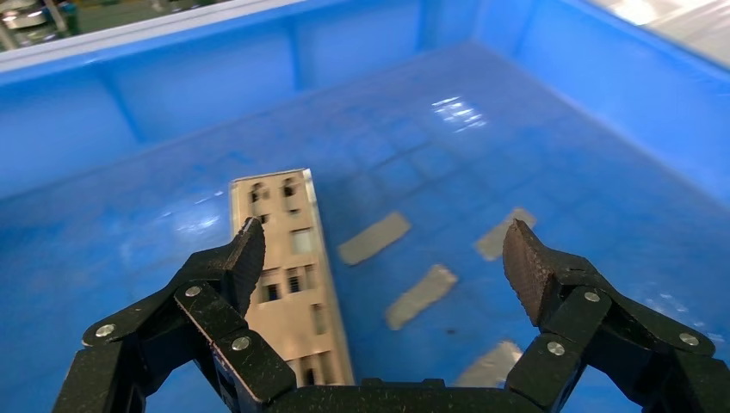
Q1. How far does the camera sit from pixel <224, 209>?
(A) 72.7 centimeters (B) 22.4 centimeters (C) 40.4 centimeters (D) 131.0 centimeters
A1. B

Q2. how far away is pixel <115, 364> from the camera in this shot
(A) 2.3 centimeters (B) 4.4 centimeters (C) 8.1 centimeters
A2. C

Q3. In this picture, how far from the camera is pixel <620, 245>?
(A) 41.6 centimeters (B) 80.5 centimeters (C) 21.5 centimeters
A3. C

